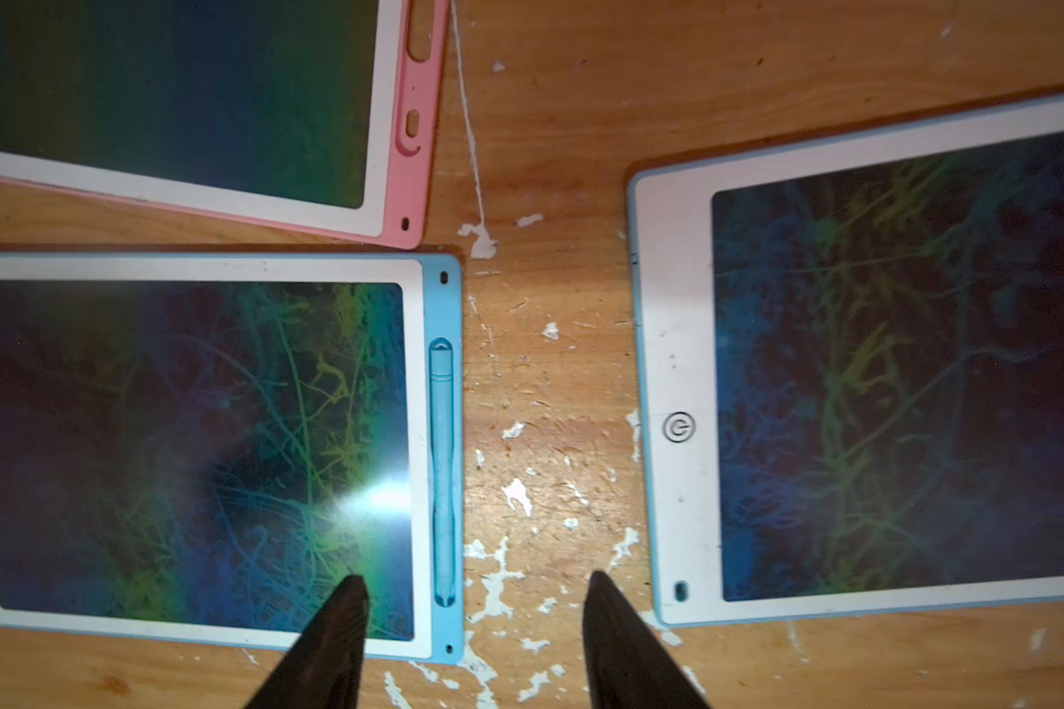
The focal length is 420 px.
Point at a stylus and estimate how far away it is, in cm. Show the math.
Pixel: (438, 349)
Endpoints: (441, 338), (443, 606)
Apparent size = √((443 - 441)² + (606 - 338)²) = 268 px
Physical size ≈ 12.2 cm
Distance = focal length · physical size / apparent size = 420 · 12.2 / 268 = 19.1 cm
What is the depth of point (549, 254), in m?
0.166
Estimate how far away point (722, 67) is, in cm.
14.6
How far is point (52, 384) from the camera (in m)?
0.196
